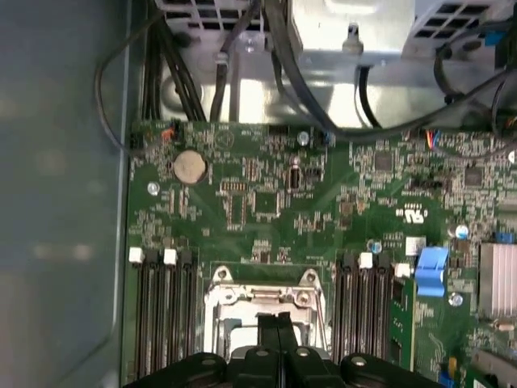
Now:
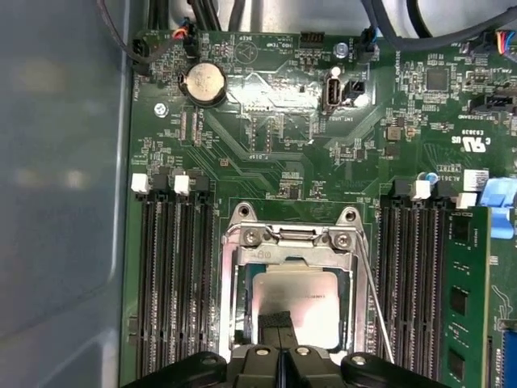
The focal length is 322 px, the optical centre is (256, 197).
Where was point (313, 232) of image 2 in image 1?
[279, 292]
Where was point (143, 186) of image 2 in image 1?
[138, 257]
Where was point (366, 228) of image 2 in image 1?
[324, 287]
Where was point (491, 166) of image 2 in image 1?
[428, 234]
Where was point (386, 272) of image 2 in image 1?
[340, 325]
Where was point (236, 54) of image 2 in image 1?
[215, 141]
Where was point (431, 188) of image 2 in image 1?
[374, 259]
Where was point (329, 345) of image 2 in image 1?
hidden
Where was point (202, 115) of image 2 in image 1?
[187, 192]
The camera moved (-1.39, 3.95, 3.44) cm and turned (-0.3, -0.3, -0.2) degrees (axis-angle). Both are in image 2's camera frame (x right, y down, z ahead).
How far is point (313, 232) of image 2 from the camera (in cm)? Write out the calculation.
Match in image 1: (279, 292)
Lens distortion: small
Without the rotation = (279, 292) rotated by (0.3, 0.3, 0.2) degrees = (280, 290)
Parallax in y = 290 - 232 = 58 px
Pixels from centre = 290 - 197 = 93 px
Depth = (focal length * move down - pixels from centre * move ahead) / parallax = (322 * 3.95 - 93 * 3.44) / 58 = (1271.9 - 319.92) / 58 = 951.98 / 58 = 16.4 cm
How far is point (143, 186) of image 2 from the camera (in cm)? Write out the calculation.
Match in image 1: (138, 257)
Lens distortion: small
Without the rotation = (138, 257) rotated by (0.3, 0.3, 0.2) degrees = (140, 255)
Parallax in y = 255 - 186 = 69 px
Pixels from centre = 255 - 197 = 58 px
Depth = (focal length * move down - pixels from centre * move ahead) / parallax = (322 * 3.95 - 58 * 3.44) / 69 = (1271.9 - 199.52) / 69 = 1072.38 / 69 = 15.5 cm
